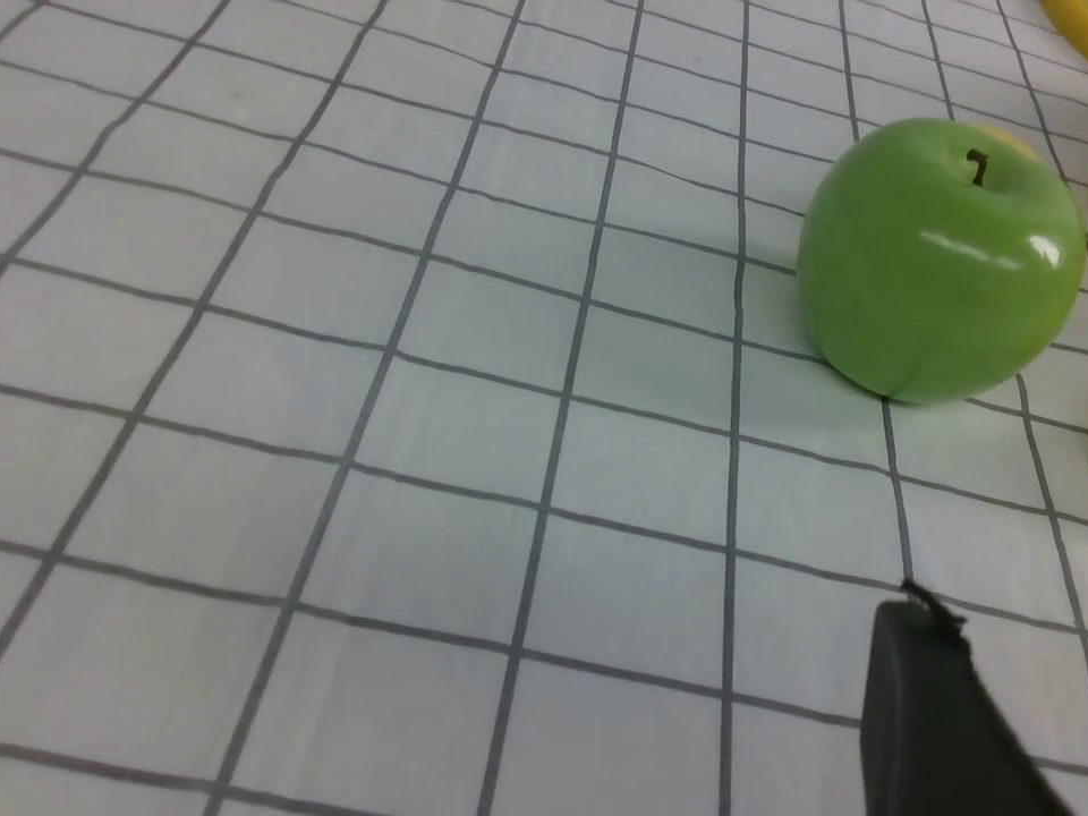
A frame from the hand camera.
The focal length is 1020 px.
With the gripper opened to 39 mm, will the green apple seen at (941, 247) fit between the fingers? no
